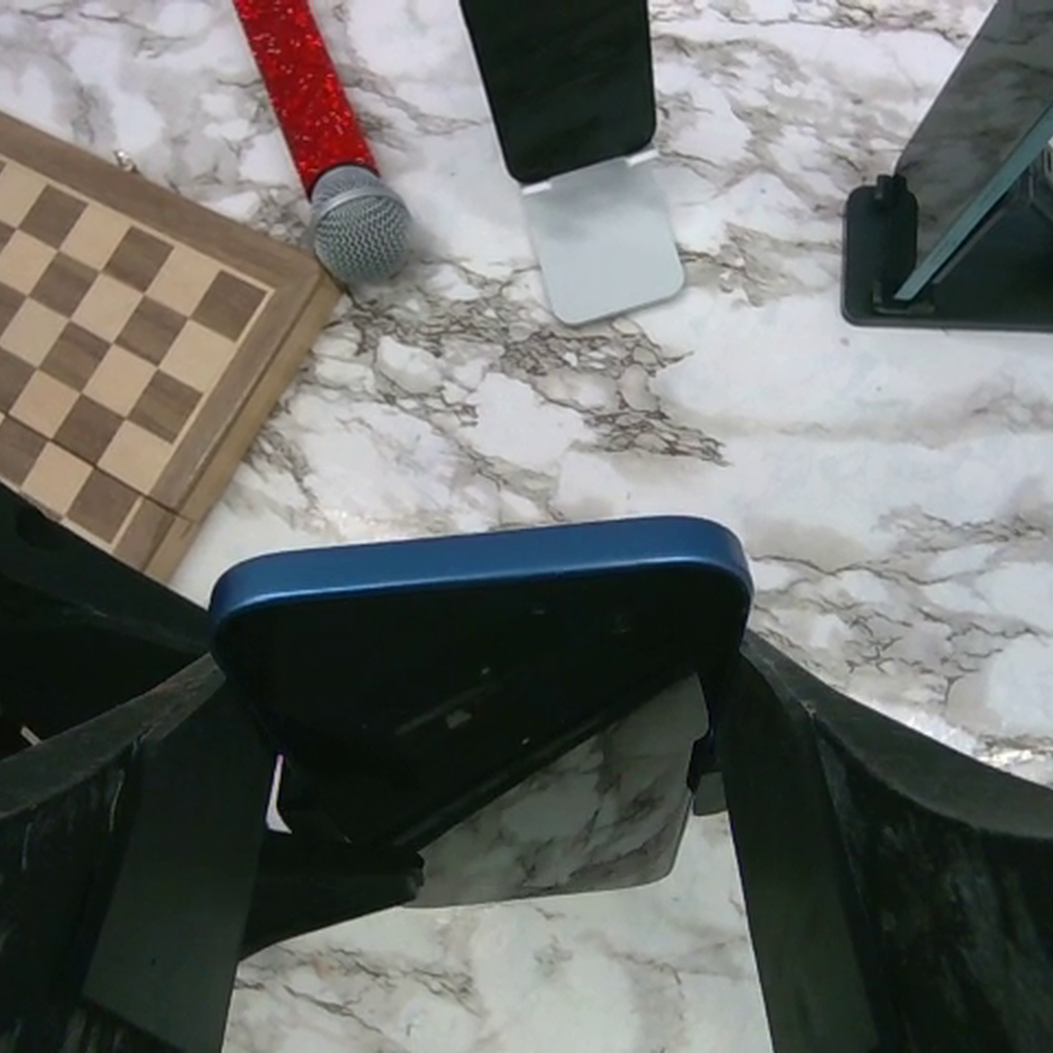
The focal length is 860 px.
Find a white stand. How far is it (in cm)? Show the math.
Pixel: (584, 244)
Edge pixels: (538, 258), (670, 223)
Size in the image = √((670 − 538)² + (258 − 223)²) = 137 px
Real size ≈ 6.8 cm
Distance = focal length × real size ÷ size in the image = 860 × 6.8 ÷ 137 = 42.7 cm
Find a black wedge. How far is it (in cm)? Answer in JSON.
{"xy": [1023, 259], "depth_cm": 39.1}
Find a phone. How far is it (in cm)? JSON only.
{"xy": [485, 637], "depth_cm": 11.4}
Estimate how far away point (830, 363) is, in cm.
40.7
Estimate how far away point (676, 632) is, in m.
0.118
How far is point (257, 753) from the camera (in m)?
0.132
